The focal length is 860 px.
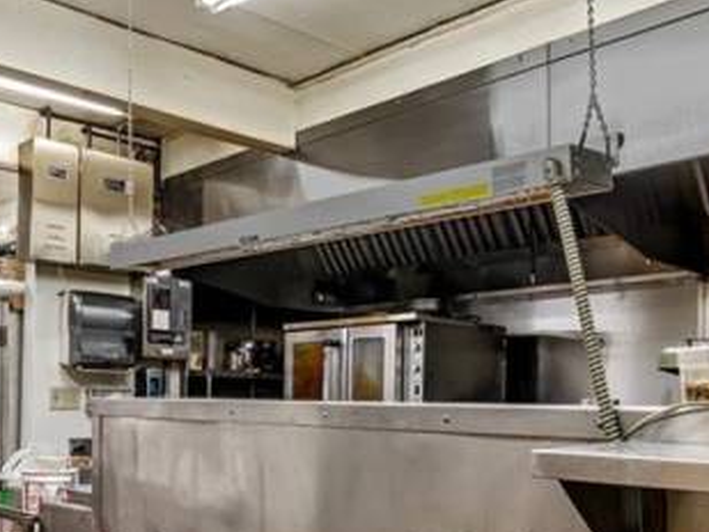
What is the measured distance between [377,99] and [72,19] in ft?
5.07

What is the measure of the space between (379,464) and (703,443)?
29.6 inches

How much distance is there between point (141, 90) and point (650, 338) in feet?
8.91

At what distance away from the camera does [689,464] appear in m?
1.16

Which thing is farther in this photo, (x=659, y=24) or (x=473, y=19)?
(x=473, y=19)

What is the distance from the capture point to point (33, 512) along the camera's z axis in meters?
3.23

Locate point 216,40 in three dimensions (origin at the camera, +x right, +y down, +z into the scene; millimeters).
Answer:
(-692, -1103, 4601)

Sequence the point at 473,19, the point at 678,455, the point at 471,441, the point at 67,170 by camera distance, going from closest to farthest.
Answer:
the point at 678,455, the point at 471,441, the point at 473,19, the point at 67,170

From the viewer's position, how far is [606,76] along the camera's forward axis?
336 centimetres

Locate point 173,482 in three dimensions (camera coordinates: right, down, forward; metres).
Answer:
(-0.55, 0.66, 2.56)

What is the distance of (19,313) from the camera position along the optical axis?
17.2 feet

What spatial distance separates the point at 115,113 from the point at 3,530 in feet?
8.00

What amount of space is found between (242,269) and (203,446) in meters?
2.07

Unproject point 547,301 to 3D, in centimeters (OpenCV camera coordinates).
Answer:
(91, 19, 409)

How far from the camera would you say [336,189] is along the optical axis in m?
4.77

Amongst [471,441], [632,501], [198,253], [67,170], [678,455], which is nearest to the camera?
[678,455]

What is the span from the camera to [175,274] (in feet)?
15.4

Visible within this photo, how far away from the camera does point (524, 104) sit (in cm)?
367

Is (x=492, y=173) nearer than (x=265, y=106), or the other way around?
(x=492, y=173)

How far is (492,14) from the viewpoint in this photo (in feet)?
13.9

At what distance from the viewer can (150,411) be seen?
2.66 m

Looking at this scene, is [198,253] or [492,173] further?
[198,253]

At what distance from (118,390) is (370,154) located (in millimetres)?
2258
